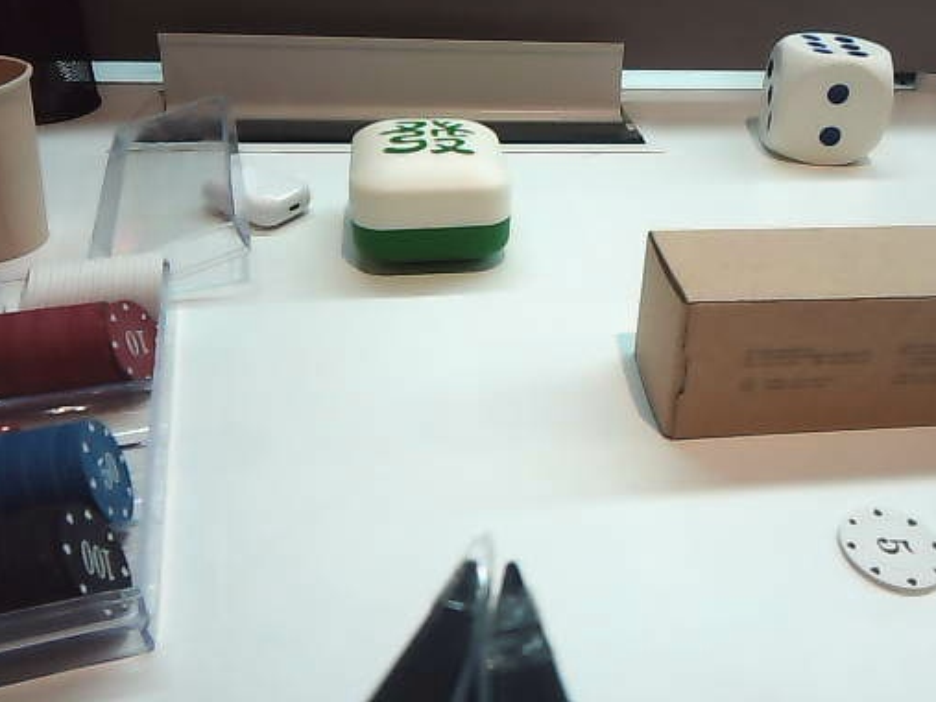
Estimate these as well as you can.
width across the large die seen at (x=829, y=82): 9.0 cm
